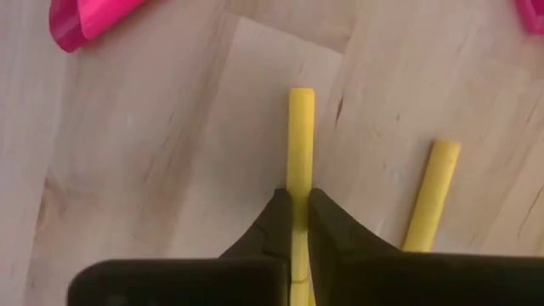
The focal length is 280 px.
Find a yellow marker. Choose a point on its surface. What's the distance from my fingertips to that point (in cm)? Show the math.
Where the fingertips would meet: at (296, 201), depth ≈ 10.9 cm
Yellow marker: at (446, 149), depth ≈ 11.1 cm
Ahead = object depth - fingertip depth = 11.1 - 10.9 = 0.2 cm
Right of the fingertips ≈ 6.2 cm
Down from the fingertips ≈ -2.1 cm
Distance = sqrt(ahead^2 + right^2 + down^2) = sqrt(0.2^2 + 6.2^2 + (-2.1)^2) = 6.5 cm
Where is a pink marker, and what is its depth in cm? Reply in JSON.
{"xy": [82, 18], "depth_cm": 8.3}
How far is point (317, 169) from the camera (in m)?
0.111
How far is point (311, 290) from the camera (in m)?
0.115
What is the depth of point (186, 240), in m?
0.113
